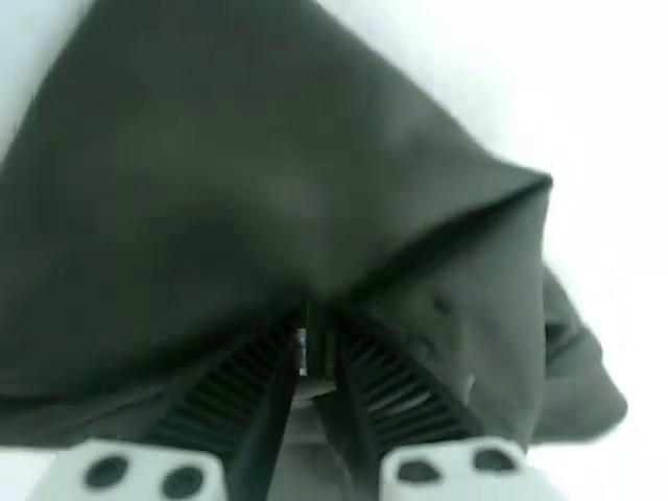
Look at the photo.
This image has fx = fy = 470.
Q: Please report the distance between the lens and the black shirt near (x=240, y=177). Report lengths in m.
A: 0.12 metres.
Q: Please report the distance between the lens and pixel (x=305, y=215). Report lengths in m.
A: 0.13 metres.
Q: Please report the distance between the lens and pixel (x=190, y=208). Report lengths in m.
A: 0.13 metres.
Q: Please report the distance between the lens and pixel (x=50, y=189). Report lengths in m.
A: 0.12 metres.
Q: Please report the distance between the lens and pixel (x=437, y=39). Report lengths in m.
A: 0.11 metres.
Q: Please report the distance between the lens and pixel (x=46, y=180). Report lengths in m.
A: 0.12 metres.
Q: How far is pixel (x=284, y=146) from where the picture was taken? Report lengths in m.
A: 0.12 metres.
